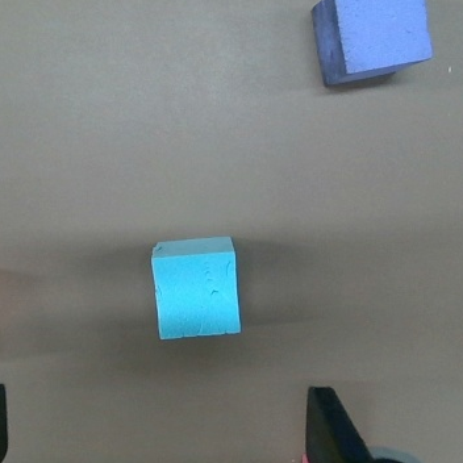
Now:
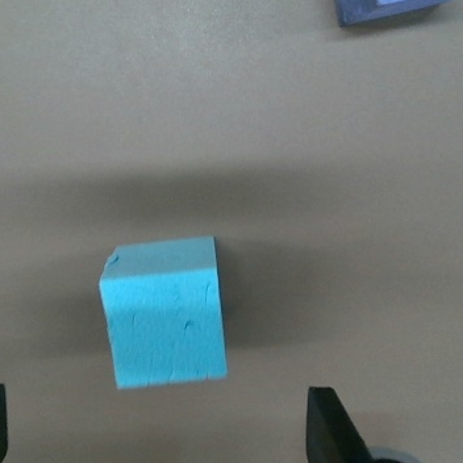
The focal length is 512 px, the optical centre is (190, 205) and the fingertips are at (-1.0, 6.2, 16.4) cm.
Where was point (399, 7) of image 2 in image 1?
[363, 74]
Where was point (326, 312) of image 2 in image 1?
[318, 296]
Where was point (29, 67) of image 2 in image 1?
[101, 109]
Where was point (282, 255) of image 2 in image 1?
[282, 252]
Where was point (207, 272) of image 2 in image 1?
[228, 255]
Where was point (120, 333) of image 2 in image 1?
[164, 297]
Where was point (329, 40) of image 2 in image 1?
[317, 95]
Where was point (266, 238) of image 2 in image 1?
[270, 239]
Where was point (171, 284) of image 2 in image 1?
[202, 262]
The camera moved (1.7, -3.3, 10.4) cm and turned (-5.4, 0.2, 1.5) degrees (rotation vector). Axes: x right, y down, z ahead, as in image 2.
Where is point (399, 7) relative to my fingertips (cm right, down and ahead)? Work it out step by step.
Same point in image 1: (363, 74)
Lens distortion: small
Corrected for the turn = (363, 74) rotated by (5.4, -0.2, -1.5) degrees = (362, 17)
Disparity in x = 362 − 399 = -37 px
Pixels from centre = 362 − 190 = 172 px
Depth = (focal length × move right − pixels from centre × move ahead) ÷ disparity = (512 × 1.7 − 172 × 10.4) ÷ (-37) = (870.4 − 1788.8) ÷ (-37) = -918.4 ÷ (-37) = 24.8 cm
Right of the camera ≈ 10.2 cm
Down from the camera ≈ -9.8 cm
From the fingertips = (right, down, depth) − fingertips = (10.2, -9.8, 24.8) − (-1.0, 6.2, 16.4) = (11.2, -16.0, 8.4) cm
Between the fingers? no
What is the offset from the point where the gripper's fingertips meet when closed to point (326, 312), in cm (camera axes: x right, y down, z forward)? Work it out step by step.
Same point in image 1: (318, 296)
Lens distortion: small
Corrected for the turn = (318, 296) rotated by (5.4, -0.2, -1.5) degrees = (316, 244)
Disparity in y = 244 − 312 = -68 px
Pixels from centre = 244 − 205 = 39 px
Depth = (focal length × move down − pixels from centre × move ahead) ÷ disparity = (512 × (-3.3) − 39 × 10.4) ÷ (-68) = (-1689.6 − 405.6) ÷ (-68) = -2095.2 ÷ (-68) = 30.8 cm
Right of the camera = (x − centre x) × depth ÷ focal length = (326 − 190) × 30.8 ÷ 512 = 8.2 cm
Down from the camera = (y − centre y) × depth ÷ focal length = (312 − 205) × 30.8 ÷ 512 = 6.4 cm
From the fingertips = (right, down, depth) − fingertips = (8.2, 6.4, 30.8) − (-1.0, 6.2, 16.4) = (9.2, 0.2, 14.4) cm
Between the fingers? no
